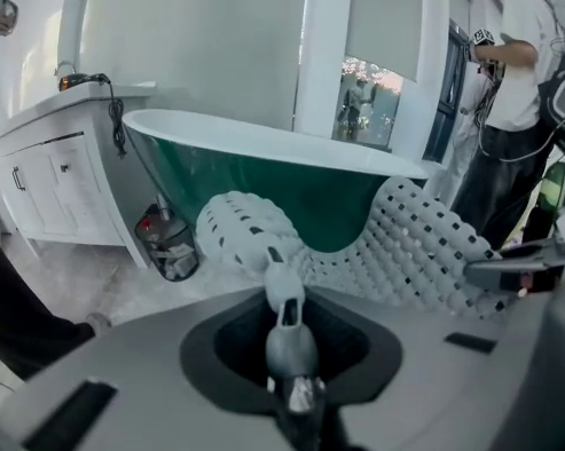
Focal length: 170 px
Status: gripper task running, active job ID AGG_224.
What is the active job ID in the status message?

AGG_224

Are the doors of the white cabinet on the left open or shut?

Shut

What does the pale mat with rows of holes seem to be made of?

Plastic or rubber

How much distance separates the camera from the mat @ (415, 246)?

around 21.2 cm

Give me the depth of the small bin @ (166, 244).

around 61.4 cm

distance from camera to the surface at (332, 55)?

around 67.3 cm

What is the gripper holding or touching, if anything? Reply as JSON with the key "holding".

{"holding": "bath mat with holes"}

